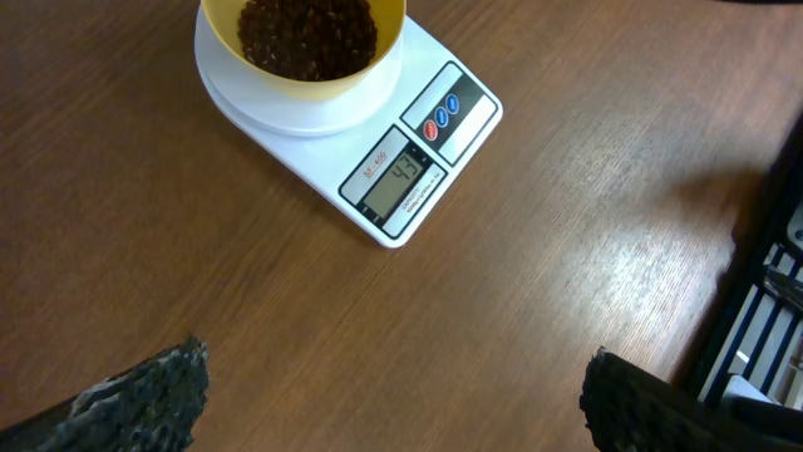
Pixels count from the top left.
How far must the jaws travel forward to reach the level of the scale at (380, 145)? ~22.4 cm
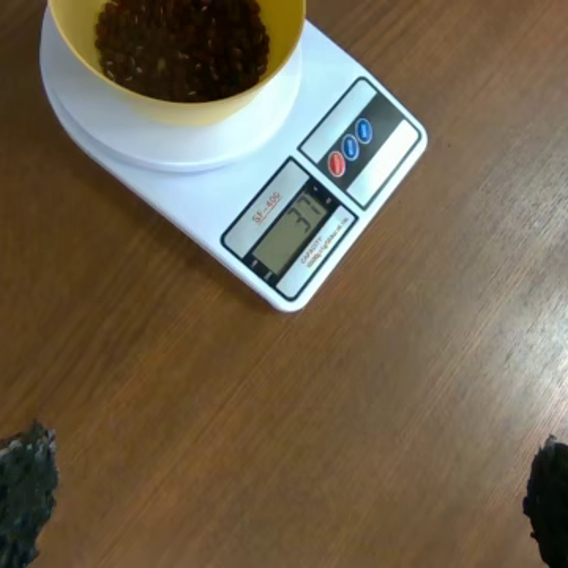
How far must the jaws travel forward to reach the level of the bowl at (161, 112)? ~18.5 cm
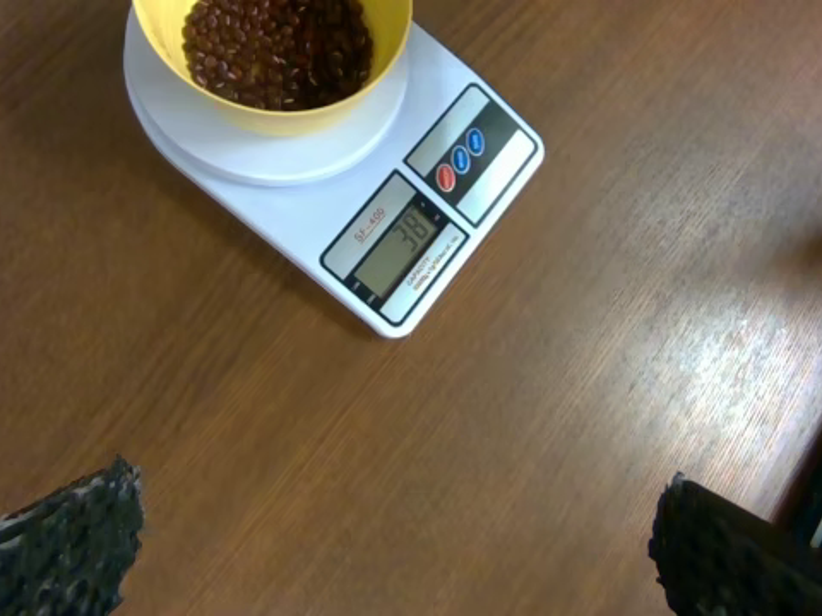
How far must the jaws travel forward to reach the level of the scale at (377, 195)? ~22.5 cm
